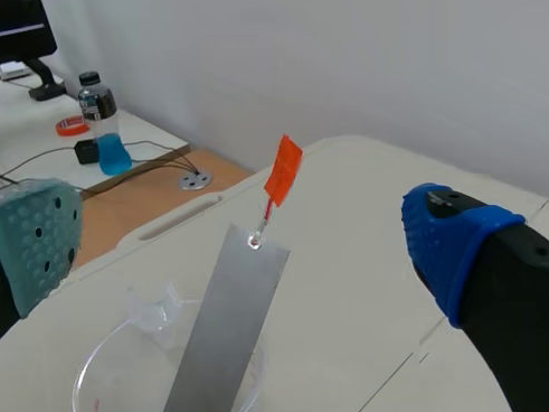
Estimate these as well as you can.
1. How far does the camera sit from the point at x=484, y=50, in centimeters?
48.6 cm
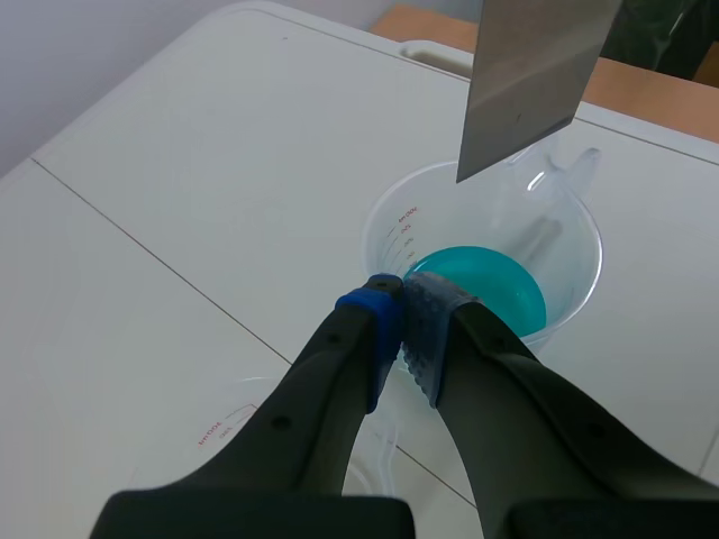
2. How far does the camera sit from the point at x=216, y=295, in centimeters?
29.9 cm
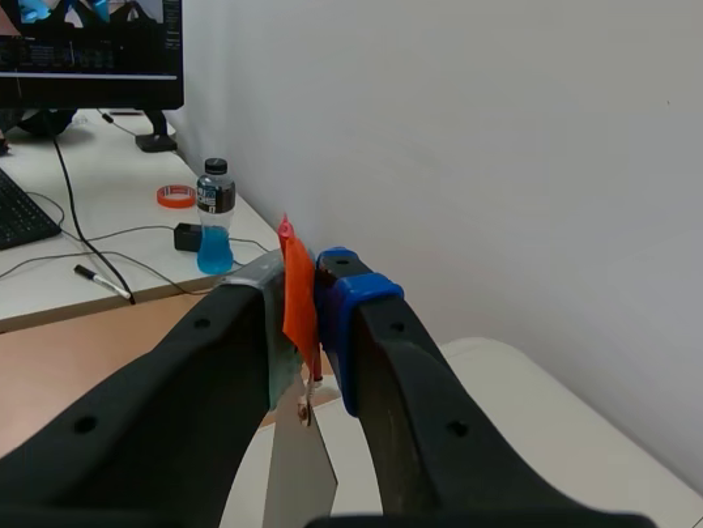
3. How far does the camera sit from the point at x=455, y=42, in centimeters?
65.4 cm
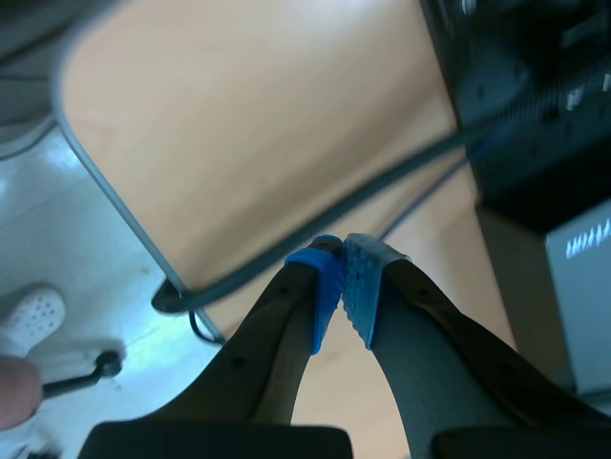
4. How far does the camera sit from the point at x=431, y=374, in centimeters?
8.0 cm
